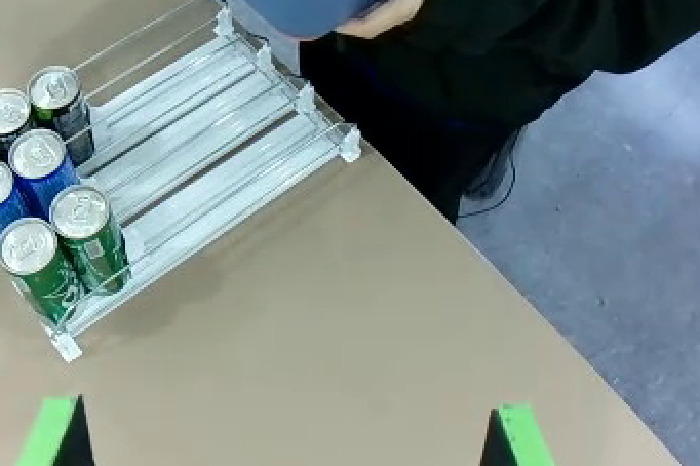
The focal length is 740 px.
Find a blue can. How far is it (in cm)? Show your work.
Position in the image: (40, 159)
Edges: (19, 184), (71, 158)
Size in pixels = sqrt((71 - 19)**2 + (184 - 158)**2) = 58 px
Physical size ~ 5.1 cm
Distance from the camera = focal length * physical size / size in pixels = 740 * 5.1 / 58 = 65.1 cm
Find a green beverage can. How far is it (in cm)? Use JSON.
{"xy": [31, 255], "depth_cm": 58.3}
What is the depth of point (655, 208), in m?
1.790
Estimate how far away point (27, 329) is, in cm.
69.9
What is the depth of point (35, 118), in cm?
70.0
